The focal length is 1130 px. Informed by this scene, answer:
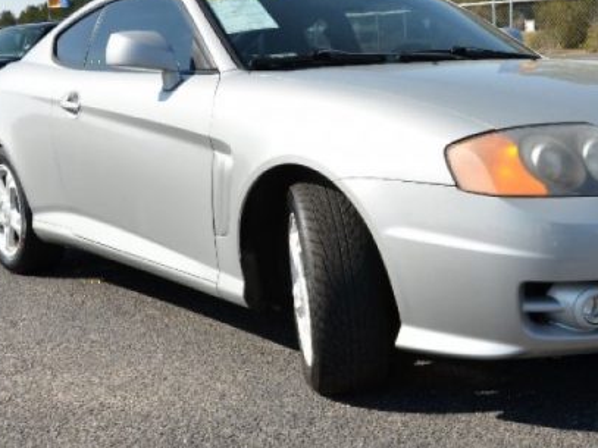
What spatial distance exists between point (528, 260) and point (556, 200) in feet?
0.60

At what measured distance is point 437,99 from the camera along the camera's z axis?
3355 millimetres

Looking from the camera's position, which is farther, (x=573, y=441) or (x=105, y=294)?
(x=105, y=294)

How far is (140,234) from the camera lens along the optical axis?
4363 mm

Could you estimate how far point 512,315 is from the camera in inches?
119

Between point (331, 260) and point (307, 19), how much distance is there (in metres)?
1.30

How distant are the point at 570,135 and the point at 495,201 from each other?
1.10 ft

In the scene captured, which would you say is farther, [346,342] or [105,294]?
[105,294]

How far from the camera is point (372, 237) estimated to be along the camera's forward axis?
130 inches

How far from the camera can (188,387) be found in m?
3.74

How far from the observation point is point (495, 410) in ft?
10.9

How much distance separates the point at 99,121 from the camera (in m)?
4.54

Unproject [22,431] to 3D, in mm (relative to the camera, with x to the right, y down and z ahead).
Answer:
(-814, 612, 3405)

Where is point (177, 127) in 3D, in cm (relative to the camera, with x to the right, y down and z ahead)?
(-43, -35, 404)

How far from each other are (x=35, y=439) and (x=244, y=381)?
0.73 meters

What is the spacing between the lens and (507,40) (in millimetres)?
4766

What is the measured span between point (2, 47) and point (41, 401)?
12.2 m

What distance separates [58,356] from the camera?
420 centimetres

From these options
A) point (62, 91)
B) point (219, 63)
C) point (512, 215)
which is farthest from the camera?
point (62, 91)

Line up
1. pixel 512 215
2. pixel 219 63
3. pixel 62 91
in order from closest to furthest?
pixel 512 215
pixel 219 63
pixel 62 91

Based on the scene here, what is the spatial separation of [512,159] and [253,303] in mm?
1150

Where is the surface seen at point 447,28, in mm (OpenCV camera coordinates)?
(610, -804, 4590)

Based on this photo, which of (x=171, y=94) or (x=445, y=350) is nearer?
(x=445, y=350)
